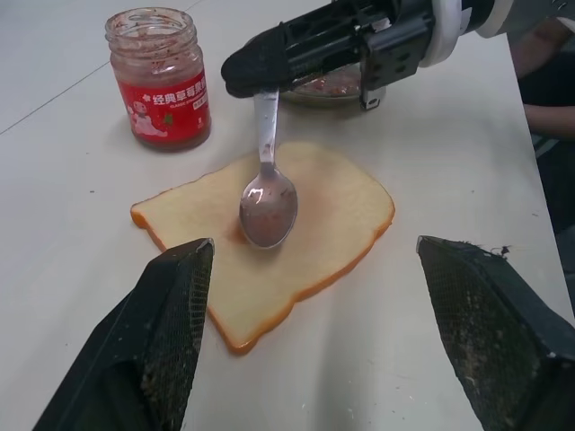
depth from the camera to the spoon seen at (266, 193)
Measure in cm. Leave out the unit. 17.1
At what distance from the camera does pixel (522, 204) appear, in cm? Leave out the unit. 24.0
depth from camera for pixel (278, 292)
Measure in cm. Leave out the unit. 17.2
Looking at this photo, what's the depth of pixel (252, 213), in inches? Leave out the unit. 6.7
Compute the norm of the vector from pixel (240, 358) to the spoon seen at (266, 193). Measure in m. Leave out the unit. 0.077
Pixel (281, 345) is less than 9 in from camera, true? Yes.
